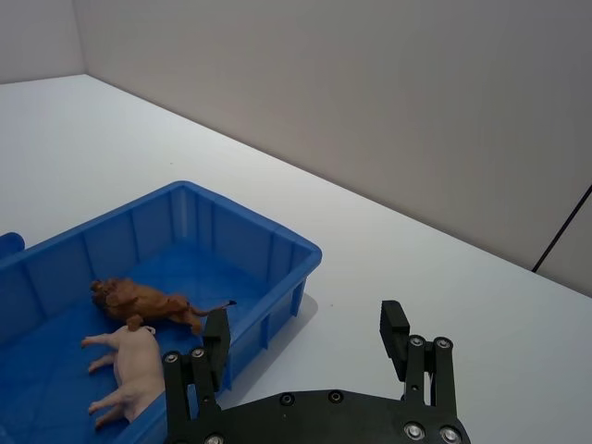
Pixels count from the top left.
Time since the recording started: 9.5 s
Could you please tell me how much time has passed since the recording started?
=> 9.5 seconds
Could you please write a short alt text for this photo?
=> A black two-fingered gripper beside a blue bin holding a toy lion and a toy pig on a white surface.
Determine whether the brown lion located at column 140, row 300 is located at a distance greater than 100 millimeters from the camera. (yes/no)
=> yes
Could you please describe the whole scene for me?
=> A blue plastic bin sits on a white surface at the left, with a brown toy lion and a pinkish toy pig lying inside it. A black gripper with two open fingers is visible at the bottom, and the surface to the right of the bin is mostly empty. A plain, pale wall stands behind.
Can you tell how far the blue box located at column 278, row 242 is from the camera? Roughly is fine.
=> around 339 millimeters
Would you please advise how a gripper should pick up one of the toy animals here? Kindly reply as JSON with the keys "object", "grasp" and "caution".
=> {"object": "toy pig", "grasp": "close the fingers gently across the middle of the body", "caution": "avoid bumping the bin wall or the toy lion beside it"}
